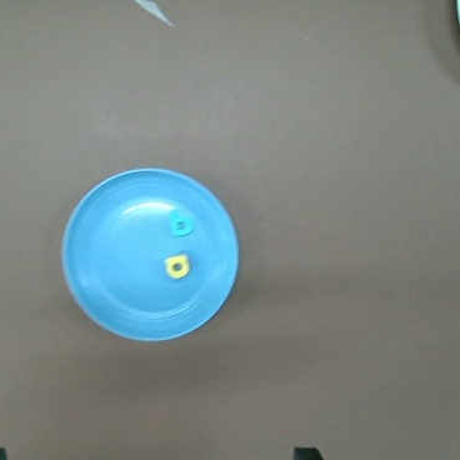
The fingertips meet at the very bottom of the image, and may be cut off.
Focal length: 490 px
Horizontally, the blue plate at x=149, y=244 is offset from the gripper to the left.
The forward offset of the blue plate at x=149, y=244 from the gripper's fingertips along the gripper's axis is 0.408 meters.
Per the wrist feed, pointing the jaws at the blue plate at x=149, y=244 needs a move up.
